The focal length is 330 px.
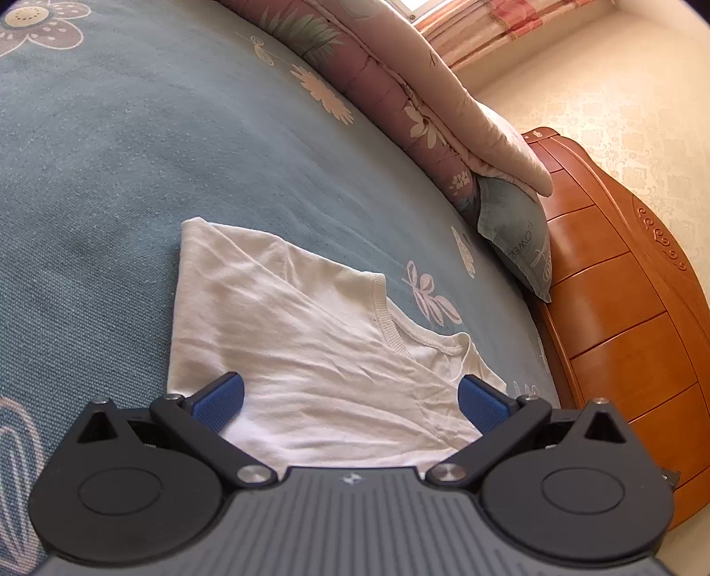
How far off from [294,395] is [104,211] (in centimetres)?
13.4

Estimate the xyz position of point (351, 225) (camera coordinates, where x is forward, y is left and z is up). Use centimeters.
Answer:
(32.2, -0.1, 7.3)

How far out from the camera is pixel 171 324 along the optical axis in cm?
13.5

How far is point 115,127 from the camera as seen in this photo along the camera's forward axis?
14.5 cm

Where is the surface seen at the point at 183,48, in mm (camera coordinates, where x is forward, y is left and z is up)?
(238, 176, 265)

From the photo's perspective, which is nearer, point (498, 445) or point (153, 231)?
point (498, 445)

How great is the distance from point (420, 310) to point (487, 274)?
43.0 cm

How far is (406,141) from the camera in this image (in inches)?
27.34

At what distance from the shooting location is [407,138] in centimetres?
68.9

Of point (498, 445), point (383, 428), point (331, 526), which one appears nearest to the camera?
point (331, 526)

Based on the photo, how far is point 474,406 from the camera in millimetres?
126

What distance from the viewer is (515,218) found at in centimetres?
77.7

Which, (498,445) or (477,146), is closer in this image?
(498,445)

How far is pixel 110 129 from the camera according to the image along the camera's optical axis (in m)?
0.141

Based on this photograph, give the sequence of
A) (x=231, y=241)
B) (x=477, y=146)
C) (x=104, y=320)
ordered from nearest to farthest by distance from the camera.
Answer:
(x=104, y=320) < (x=231, y=241) < (x=477, y=146)

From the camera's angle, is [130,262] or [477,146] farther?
[477,146]

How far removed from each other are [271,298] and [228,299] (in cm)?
2.9

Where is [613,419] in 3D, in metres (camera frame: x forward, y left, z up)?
(0.065, -0.072, -0.033)

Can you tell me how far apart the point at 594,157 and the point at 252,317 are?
5.676 ft

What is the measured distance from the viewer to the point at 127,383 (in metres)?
0.105

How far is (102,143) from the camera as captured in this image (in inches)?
5.28

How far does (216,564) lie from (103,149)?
0.200 m

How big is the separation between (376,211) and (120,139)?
295 mm
